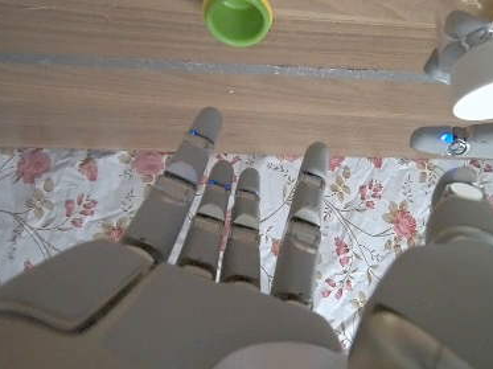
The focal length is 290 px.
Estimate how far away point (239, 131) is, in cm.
49.8
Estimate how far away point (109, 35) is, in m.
0.287
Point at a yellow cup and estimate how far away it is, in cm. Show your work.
Pixel: (235, 5)
Endpoints: (202, 7), (270, 7)
Size in pixels = 270 - 202 = 68 px
Real size: about 5.0 cm
Distance = focal length * real size / size in pixels = 290 * 5.0 / 68 = 21.3 cm
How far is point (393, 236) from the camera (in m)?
0.625
